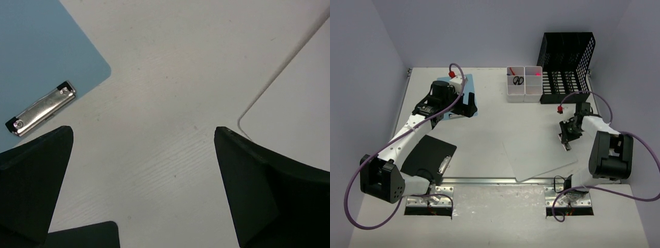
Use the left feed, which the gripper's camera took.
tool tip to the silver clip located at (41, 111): 8.9 inches
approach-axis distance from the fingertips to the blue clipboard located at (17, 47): 7.3 inches
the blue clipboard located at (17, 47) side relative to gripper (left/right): Left
